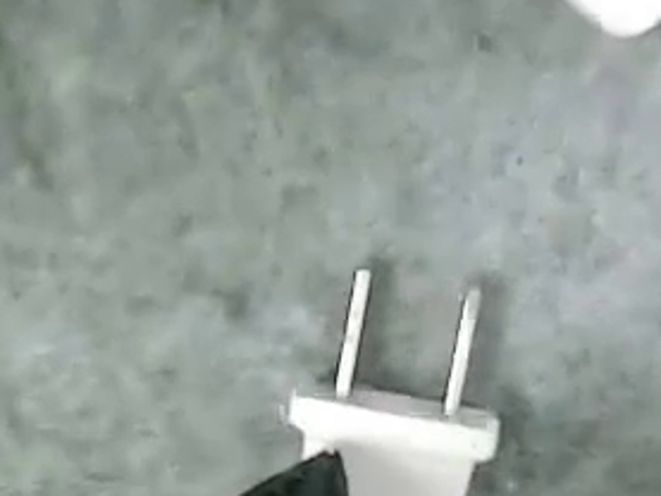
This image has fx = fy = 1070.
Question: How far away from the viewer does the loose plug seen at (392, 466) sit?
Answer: ~12.9 cm

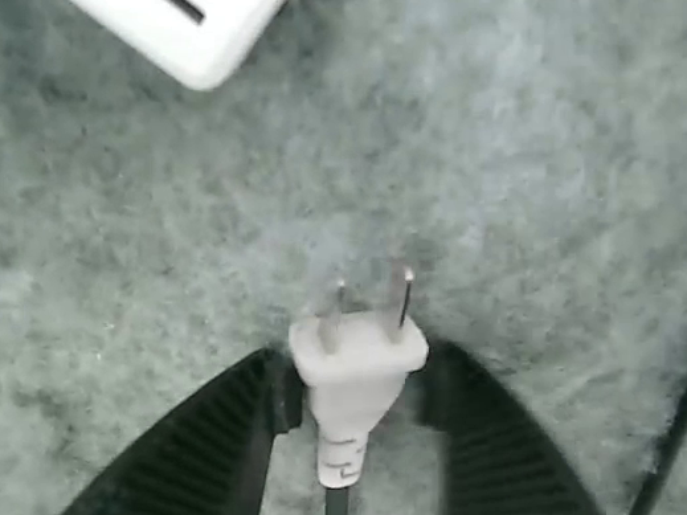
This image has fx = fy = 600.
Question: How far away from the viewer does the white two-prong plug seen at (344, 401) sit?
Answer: ~11.1 cm

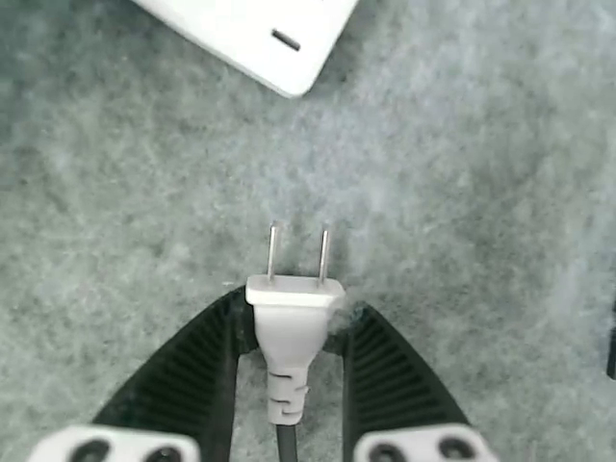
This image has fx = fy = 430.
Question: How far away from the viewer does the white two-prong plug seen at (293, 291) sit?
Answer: ~10.6 cm

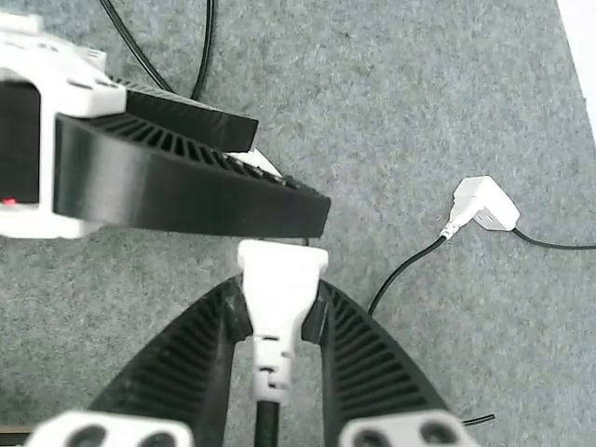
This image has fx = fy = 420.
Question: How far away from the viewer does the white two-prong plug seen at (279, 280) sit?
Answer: ~10.9 cm

